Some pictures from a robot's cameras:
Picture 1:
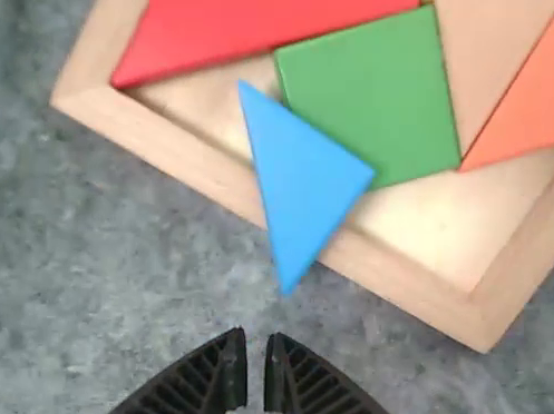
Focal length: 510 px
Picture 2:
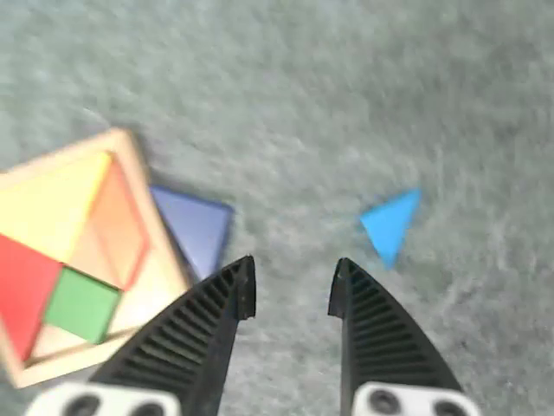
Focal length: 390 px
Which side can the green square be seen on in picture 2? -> Left.
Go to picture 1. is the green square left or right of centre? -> Right.
